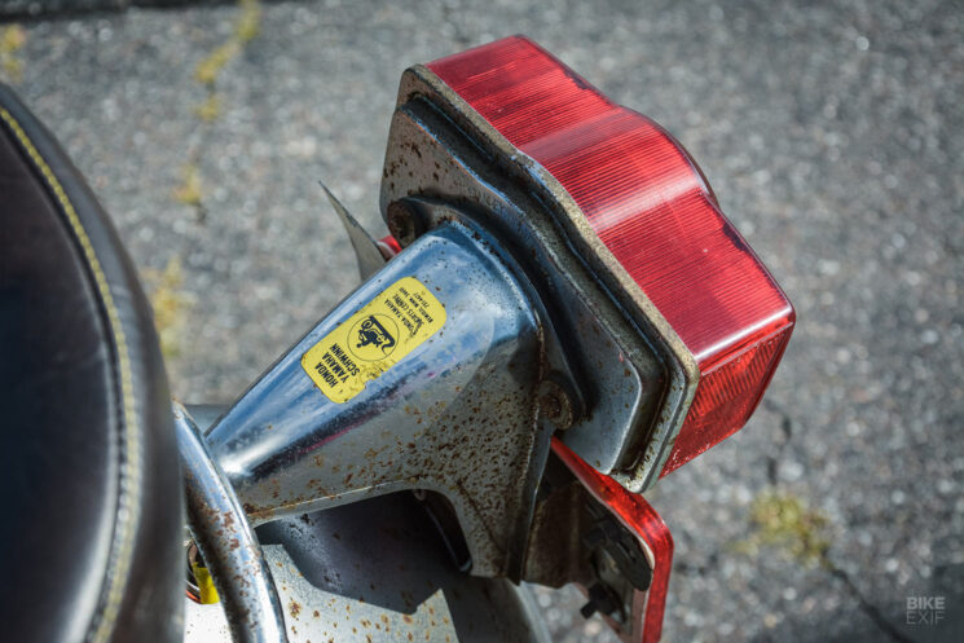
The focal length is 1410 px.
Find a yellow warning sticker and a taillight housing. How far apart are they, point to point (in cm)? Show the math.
Yellow warning sticker: at (373, 339), depth ~ 42.4 cm
Taillight housing: at (624, 242), depth ~ 41.7 cm
Offset across the image ~ 8.0 cm
Depth offset = 42.4 - 41.7 = 0.7 cm
Distance = sqrt(offset across the image**2 + depth offset**2) = sqrt(8.0**2 + 0.7**2) = 8.0 cm
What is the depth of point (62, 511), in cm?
29.8
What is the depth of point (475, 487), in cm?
44.7
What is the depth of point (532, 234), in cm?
41.6
